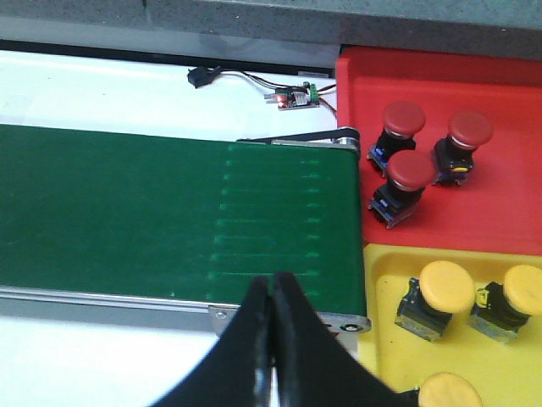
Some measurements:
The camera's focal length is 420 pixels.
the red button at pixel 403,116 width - 0.036 m
